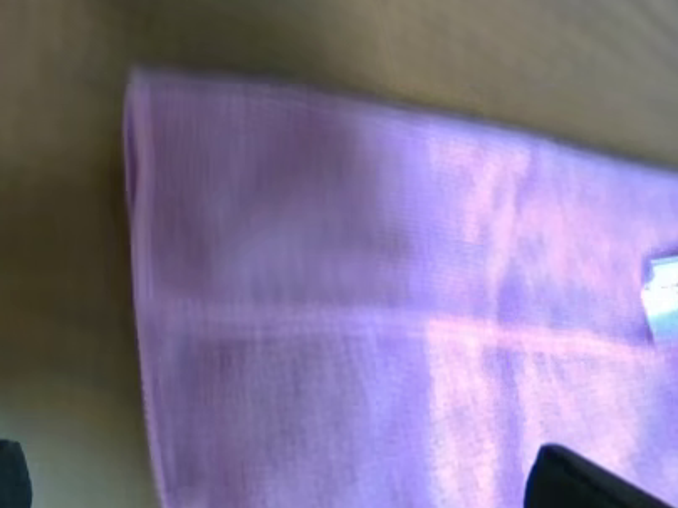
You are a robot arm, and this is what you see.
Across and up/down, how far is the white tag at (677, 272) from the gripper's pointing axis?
20.9 centimetres to the right, then 4.7 centimetres down
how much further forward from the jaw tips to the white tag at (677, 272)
~18.2 centimetres
